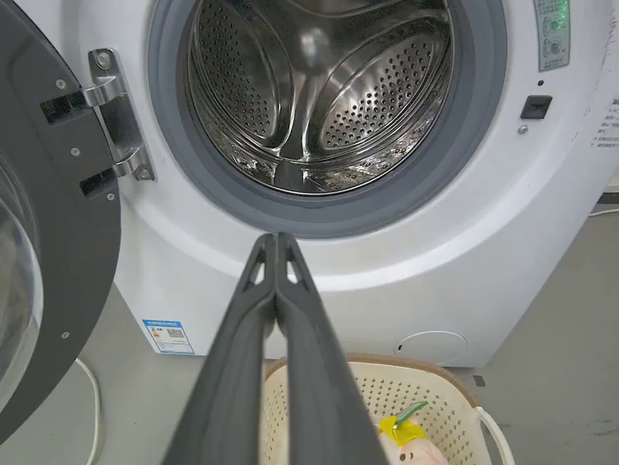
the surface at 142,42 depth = 10.8 inches
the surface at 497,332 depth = 20.1 inches
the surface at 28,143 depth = 9.1 inches
